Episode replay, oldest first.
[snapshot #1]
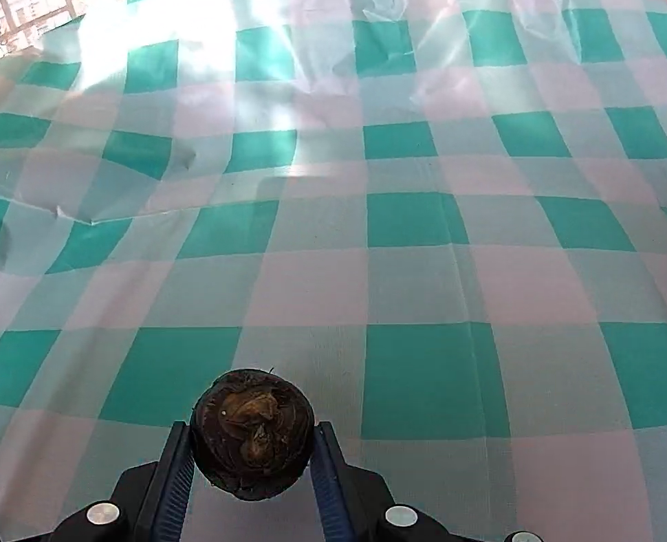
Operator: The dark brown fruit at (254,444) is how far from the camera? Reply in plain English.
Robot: Seen from the camera, the dark brown fruit at (254,444) lies at a depth of 10.0 centimetres.
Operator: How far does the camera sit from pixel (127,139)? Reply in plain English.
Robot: Pixel (127,139) has a depth from the camera of 32.3 centimetres.
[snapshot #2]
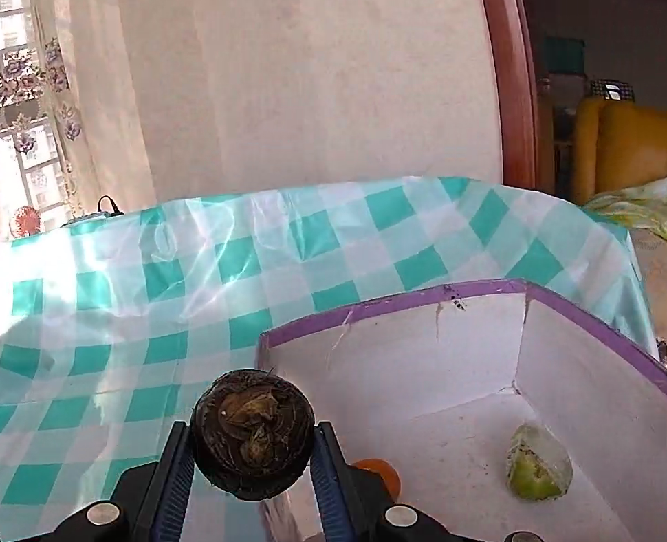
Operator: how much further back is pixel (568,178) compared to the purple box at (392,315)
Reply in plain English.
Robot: With the purple box at (392,315) set to zero depth, pixel (568,178) sits at 91.9 centimetres.
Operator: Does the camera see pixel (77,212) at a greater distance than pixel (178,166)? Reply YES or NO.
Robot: YES.
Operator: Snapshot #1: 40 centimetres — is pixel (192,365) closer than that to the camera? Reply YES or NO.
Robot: YES.
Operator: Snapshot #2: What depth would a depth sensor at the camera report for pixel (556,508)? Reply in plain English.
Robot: The camera sees pixel (556,508) at a depth of 25.1 centimetres.
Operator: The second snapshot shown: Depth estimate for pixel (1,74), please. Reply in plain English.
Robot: Pixel (1,74) appears at a camera distance of 90.4 centimetres.
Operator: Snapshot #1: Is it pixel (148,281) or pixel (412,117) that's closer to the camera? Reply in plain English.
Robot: In the depth comparison of pixel (148,281) and pixel (412,117), the closer one is pixel (148,281).
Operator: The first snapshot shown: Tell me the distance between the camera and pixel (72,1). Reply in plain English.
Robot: By my estimate, pixel (72,1) is 91.0 centimetres from the camera.
